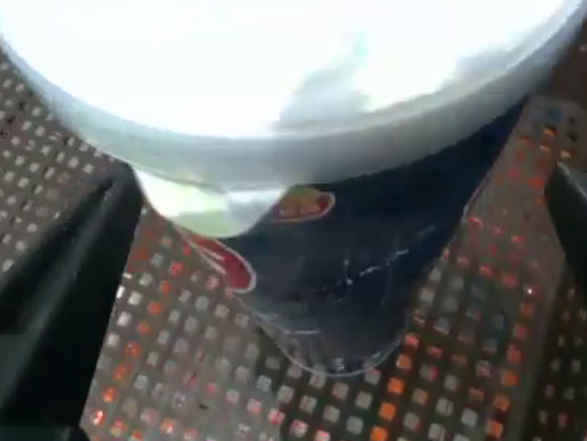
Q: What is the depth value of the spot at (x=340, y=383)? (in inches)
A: 8.9 inches
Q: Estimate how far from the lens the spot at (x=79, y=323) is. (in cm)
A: 9.0 centimetres
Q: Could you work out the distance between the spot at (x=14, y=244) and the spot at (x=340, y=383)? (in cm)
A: 18.3 centimetres
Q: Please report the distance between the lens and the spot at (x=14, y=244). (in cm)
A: 27.3 centimetres
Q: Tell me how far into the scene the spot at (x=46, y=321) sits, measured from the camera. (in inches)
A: 3.1 inches
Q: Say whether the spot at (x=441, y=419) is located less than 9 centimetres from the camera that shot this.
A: nope
